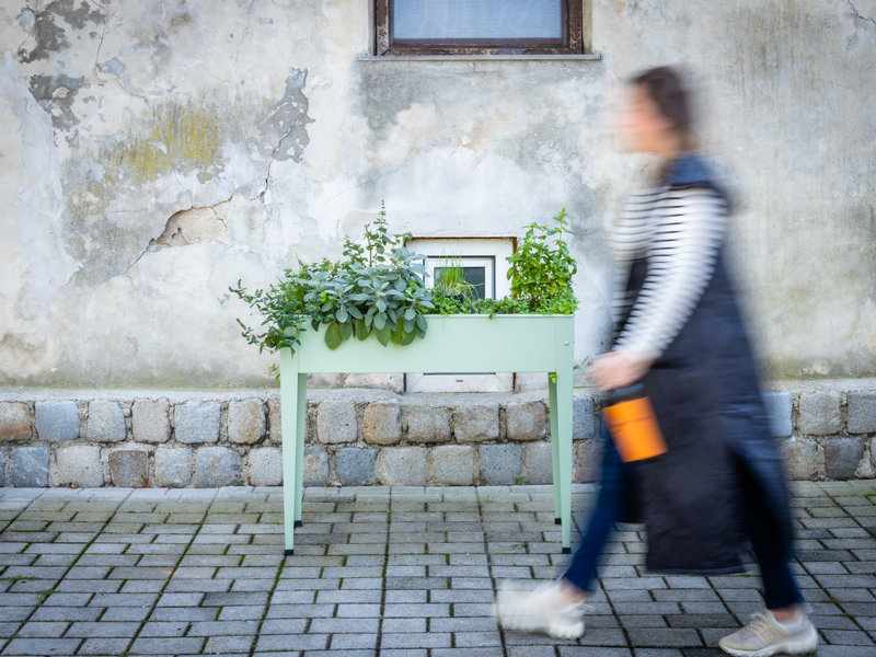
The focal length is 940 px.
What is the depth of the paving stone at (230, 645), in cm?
331.4
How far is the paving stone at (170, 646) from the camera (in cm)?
331.1
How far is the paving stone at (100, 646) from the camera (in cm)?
330.0
